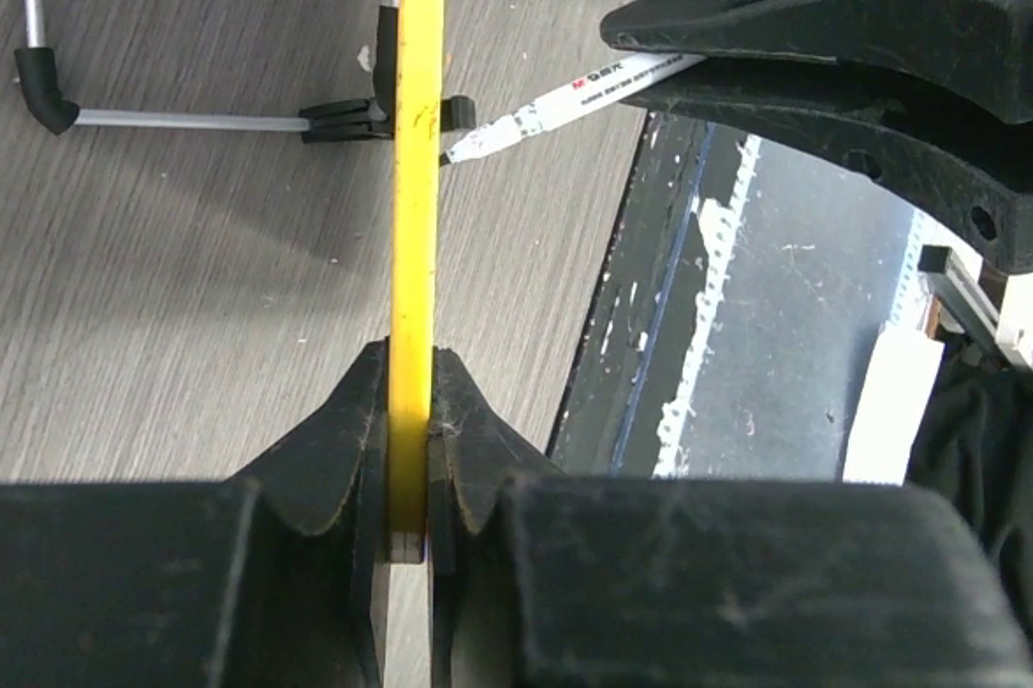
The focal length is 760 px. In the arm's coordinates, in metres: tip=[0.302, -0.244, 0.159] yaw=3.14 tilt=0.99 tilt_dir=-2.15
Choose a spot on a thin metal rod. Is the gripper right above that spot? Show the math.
Thin metal rod: pixel (94, 117)
Going straight down, the gripper lands at: (142, 292)
Gap right in the image ≈ -0.015 m
Gap up in the image ≈ 0.058 m
Image right, in the arm's axes = (cos(yaw), sin(yaw)) = (cos(3.14), sin(3.14)) = (-1.000, 0.002)
Image up, in the arm's axes = (-sin(yaw), cos(yaw)) = (-0.002, -1.000)
Move = gap right * image right + gap up * image up = -0.015 * (-1.000, 0.002) + 0.058 * (-0.002, -1.000) = (0.015, -0.058) m
Target = tip + move = (0.302, -0.244) + (0.015, -0.058) = (0.317, -0.302) m
Length of the move = sqrt(0.015^2 + (-0.058)^2) = 0.060 m
Lined up (within 0.02 m)? 0.060 >= 0.02, so no
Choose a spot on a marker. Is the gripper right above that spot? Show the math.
Marker: pixel (634, 73)
Going straight down, the gripper lands at: (142, 292)
Gap right in the image ≈ 0.093 m
Gap up in the image ≈ 0.067 m
Image right, in the arm's axes = (cos(yaw), sin(yaw)) = (cos(3.14), sin(3.14)) = (-1.000, 0.002)
Image up, in the arm's axes = (-sin(yaw), cos(yaw)) = (-0.002, -1.000)
Move = gap right * image right + gap up * image up = 0.093 * (-1.000, 0.002) + 0.067 * (-0.002, -1.000) = (-0.093, -0.067) m
Target = tip + move = (0.302, -0.244) + (-0.093, -0.067) = (0.209, -0.311) m
Length of the move = sqrt((-0.093)^2 + (-0.067)^2) = 0.115 m
Lined up (within 0.02 m)? 0.115 >= 0.02, so no
